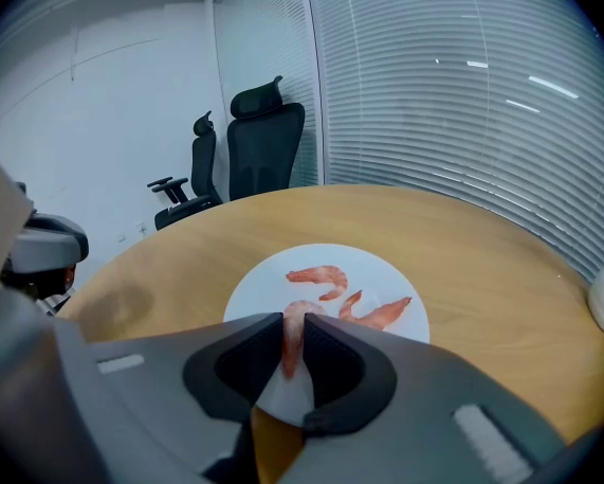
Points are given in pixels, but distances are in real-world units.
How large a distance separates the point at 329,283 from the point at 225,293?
0.097 meters

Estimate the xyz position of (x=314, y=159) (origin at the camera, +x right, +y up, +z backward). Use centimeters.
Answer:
(5.7, 35.6, -63.9)

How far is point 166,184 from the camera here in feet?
2.469

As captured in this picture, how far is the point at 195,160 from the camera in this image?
1122 mm

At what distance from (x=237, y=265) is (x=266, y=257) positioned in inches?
1.33

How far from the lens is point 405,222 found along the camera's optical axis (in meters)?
0.226

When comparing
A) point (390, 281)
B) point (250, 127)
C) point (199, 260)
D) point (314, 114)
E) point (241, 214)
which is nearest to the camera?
point (390, 281)

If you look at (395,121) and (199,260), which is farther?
(395,121)

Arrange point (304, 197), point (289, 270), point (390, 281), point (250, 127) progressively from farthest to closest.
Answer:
point (250, 127) > point (304, 197) > point (289, 270) > point (390, 281)

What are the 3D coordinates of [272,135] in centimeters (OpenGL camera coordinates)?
(-12.5, 46.0, -59.8)

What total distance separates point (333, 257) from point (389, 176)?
1.483ft

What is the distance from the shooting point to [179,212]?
665mm

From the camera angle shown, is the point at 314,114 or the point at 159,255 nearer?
the point at 159,255

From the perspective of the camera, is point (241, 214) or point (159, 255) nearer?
point (159, 255)

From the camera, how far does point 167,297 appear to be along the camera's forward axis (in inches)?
5.26

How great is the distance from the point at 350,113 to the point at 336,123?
0.068 metres

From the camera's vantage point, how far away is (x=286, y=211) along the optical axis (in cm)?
27.8

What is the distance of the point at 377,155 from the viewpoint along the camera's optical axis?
456mm

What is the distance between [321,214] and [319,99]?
1.701 ft

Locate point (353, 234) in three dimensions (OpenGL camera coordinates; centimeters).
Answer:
(6.9, 1.0, -20.8)

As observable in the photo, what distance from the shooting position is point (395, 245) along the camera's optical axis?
0.184 m

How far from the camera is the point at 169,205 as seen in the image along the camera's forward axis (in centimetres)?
124.9

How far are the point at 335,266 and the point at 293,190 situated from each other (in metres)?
0.283
